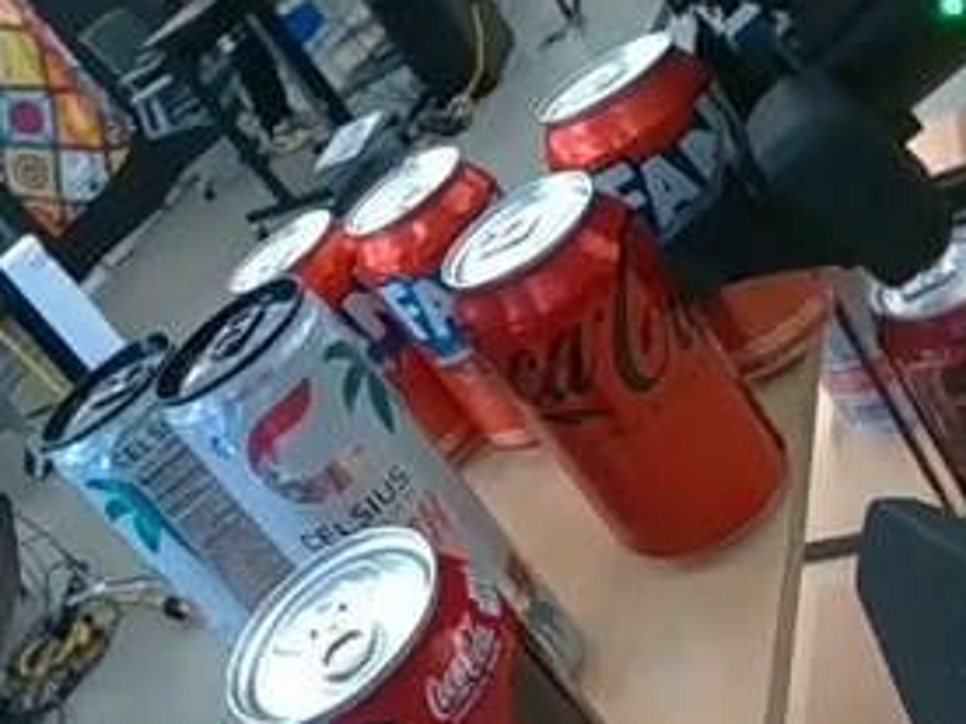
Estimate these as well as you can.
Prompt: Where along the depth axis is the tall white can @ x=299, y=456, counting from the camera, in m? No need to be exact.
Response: 0.31 metres, roughly.

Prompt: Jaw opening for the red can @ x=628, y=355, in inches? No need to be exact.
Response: Probably around 2 inches.

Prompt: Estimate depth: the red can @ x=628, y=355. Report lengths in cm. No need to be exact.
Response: I'd say 34 centimetres.

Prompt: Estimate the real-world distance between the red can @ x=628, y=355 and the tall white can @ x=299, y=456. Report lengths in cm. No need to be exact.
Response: Roughly 10 centimetres.

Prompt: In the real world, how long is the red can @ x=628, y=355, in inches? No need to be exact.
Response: It measures roughly 5 inches.

